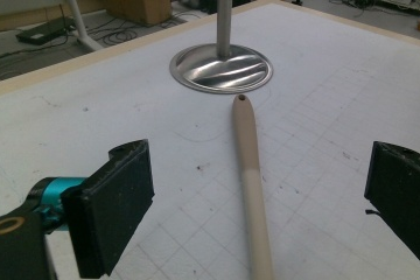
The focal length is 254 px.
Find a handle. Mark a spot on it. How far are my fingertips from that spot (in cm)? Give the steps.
Where the fingertips would meet: at (254, 156), depth: about 11.4 cm
Handle: at (250, 175), depth: about 20.9 cm
Forward = object depth - fingertip depth = 20.9 - 11.4 = 9.5 cm
Right of the fingertips: about 0.4 cm
Down from the fingertips: about 2.2 cm
Total distance = sqrt(forward^2 + right^2 + down^2) = sqrt(9.5^2 + 0.4^2 + 2.2^2) = 9.8 cm
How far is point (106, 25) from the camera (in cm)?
205.7
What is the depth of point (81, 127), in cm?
26.1
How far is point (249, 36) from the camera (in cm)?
45.9
